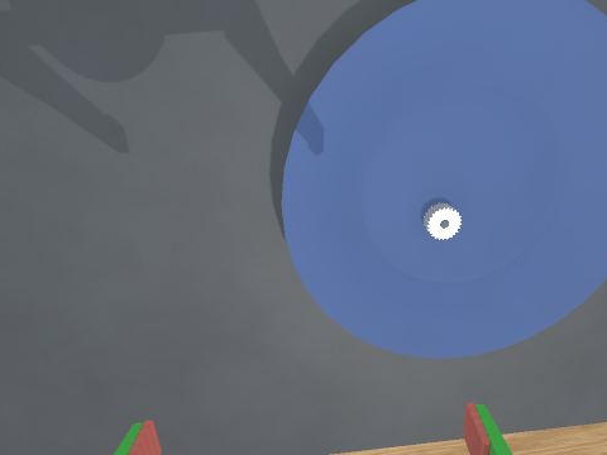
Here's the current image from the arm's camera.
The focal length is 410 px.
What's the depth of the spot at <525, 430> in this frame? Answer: 34.7 cm
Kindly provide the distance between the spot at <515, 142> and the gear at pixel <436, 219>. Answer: 6.8 cm
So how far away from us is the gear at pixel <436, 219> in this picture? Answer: 25.0 cm
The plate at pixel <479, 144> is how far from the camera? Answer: 24.2 cm
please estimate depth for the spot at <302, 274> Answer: 25.0 cm
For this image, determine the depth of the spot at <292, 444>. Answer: 33.9 cm
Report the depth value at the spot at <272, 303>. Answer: 28.6 cm
